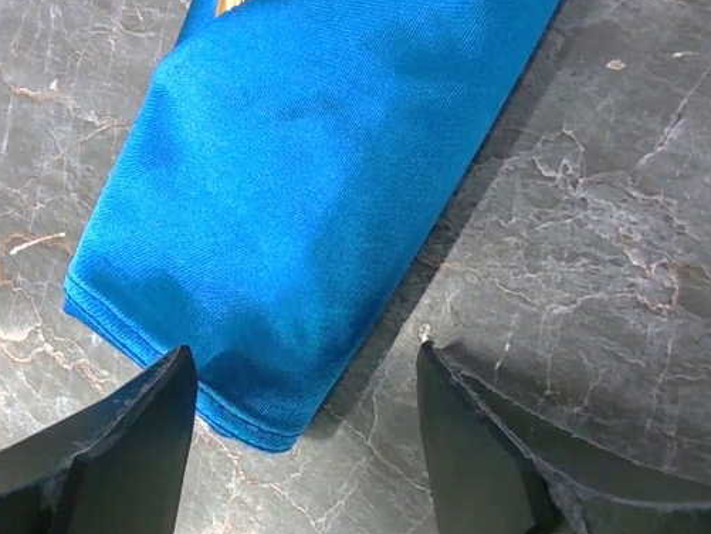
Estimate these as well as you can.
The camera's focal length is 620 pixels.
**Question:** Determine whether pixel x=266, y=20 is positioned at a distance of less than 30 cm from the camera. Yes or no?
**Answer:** yes

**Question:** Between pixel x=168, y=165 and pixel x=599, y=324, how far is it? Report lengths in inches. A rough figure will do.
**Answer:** 5 in

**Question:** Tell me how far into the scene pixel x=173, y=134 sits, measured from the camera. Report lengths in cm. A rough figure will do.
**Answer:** 16 cm

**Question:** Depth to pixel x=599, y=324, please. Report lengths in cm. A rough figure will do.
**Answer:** 14 cm

